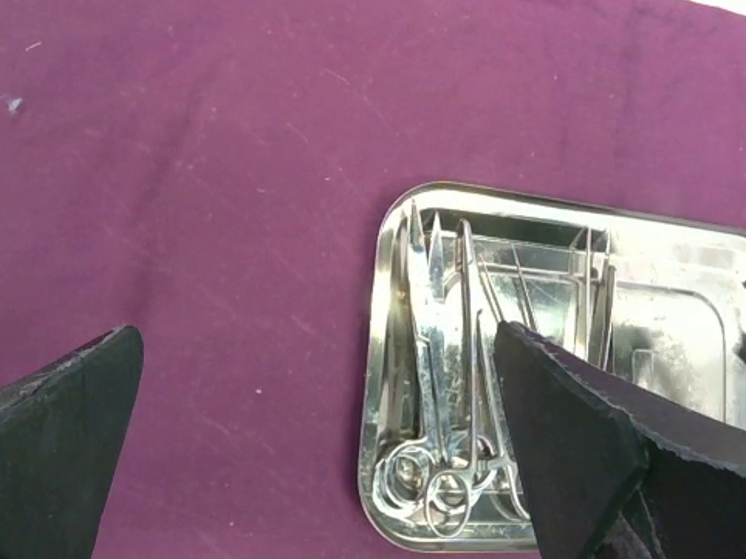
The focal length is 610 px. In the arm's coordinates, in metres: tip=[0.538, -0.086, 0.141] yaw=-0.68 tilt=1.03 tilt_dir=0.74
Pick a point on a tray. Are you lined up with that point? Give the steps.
Tray: at (646, 296)
Going straight down, the gripper lands at: (260, 333)
Offset right in the picture ≈ 0.203 m
Offset up in the picture ≈ 0.020 m
Picture right, in the arm's axes = (cos(yaw), sin(yaw)) = (cos(-0.68), sin(-0.68)) = (0.778, -0.629)
Picture up, in the arm's axes = (-sin(yaw), cos(yaw)) = (0.629, 0.778)
Move = offset right × picture right + offset up × picture up = 0.203 × (0.778, -0.629) + 0.020 × (0.629, 0.778) = (0.171, -0.112) m
New position = tip + move = (0.538, -0.086) + (0.171, -0.112) = (0.709, -0.198) m
Length of the move = √(0.171² + (-0.112)²) = 0.204 m
Lined up (within 0.02 m)? 0.204 ≥ 0.02, so no
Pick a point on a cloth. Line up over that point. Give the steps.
Cloth: at (277, 48)
Going straight down, the gripper lands at: (260, 333)
Offset right in the picture ≈ 0.003 m
Offset up in the picture ≈ 0.131 m
Picture right, in the arm's axes = (cos(yaw), sin(yaw)) = (cos(-0.68), sin(-0.68)) = (0.778, -0.629)
Picture up, in the arm's axes = (-sin(yaw), cos(yaw)) = (0.629, 0.778)
Move = offset right × picture right + offset up × picture up = 0.003 × (0.778, -0.629) + 0.131 × (0.629, 0.778) = (0.085, 0.100) m
New position = tip + move = (0.538, -0.086) + (0.085, 0.100) = (0.623, 0.014) m
Length of the move = √(0.085² + 0.100²) = 0.131 m
Lined up before the move (within 0.02 m)? 0.131 ≥ 0.02, so no
